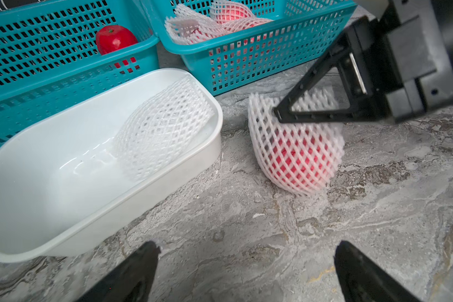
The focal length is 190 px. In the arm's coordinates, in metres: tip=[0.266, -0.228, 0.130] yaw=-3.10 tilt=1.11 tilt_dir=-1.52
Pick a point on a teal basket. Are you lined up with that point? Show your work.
Teal basket: pixel (32, 82)
Where the gripper would land if it went straight down: (250, 275)
Error right in the picture ≈ -0.239 m
Error up in the picture ≈ 0.162 m
Picture right, in the arm's axes = (cos(yaw), sin(yaw)) = (cos(-3.10), sin(-3.10)) = (-0.999, -0.042)
Picture up, in the arm's axes = (-sin(yaw), cos(yaw)) = (0.042, -0.999)
Move = error right × picture right + error up × picture up = -0.239 × (-0.999, -0.042) + 0.162 × (0.042, -0.999) = (0.246, -0.152) m
Goal = tip + move = (0.266, -0.228) + (0.246, -0.152) = (0.512, -0.380) m
Length of the move = √(0.246² + (-0.152)²) = 0.289 m
Lined up (within 0.02 m)? 0.289 ≥ 0.02, so no
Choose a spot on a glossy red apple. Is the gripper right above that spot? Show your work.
Glossy red apple: pixel (115, 37)
Where the gripper would land if it went straight down: (250, 275)
Error right in the picture ≈ -0.241 m
Error up in the picture ≈ 0.336 m
Picture right, in the arm's axes = (cos(yaw), sin(yaw)) = (cos(-3.10), sin(-3.10)) = (-0.999, -0.042)
Picture up, in the arm's axes = (-sin(yaw), cos(yaw)) = (0.042, -0.999)
Move = error right × picture right + error up × picture up = -0.241 × (-0.999, -0.042) + 0.336 × (0.042, -0.999) = (0.255, -0.326) m
Goal = tip + move = (0.266, -0.228) + (0.255, -0.326) = (0.521, -0.554) m
Length of the move = √(0.255² + (-0.326)²) = 0.414 m
Lined up (within 0.02 m)? 0.414 ≥ 0.02, so no
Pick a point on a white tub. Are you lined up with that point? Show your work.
White tub: pixel (63, 198)
Where the gripper would land if it went straight down: (250, 275)
Error right in the picture ≈ -0.243 m
Error up in the picture ≈ 0.080 m
Picture right, in the arm's axes = (cos(yaw), sin(yaw)) = (cos(-3.10), sin(-3.10)) = (-0.999, -0.042)
Picture up, in the arm's axes = (-sin(yaw), cos(yaw)) = (0.042, -0.999)
Move = error right × picture right + error up × picture up = -0.243 × (-0.999, -0.042) + 0.080 × (0.042, -0.999) = (0.246, -0.070) m
Goal = tip + move = (0.266, -0.228) + (0.246, -0.070) = (0.512, -0.298) m
Length of the move = √(0.246² + (-0.070)²) = 0.256 m
Lined up (within 0.02 m)? 0.256 ≥ 0.02, so no
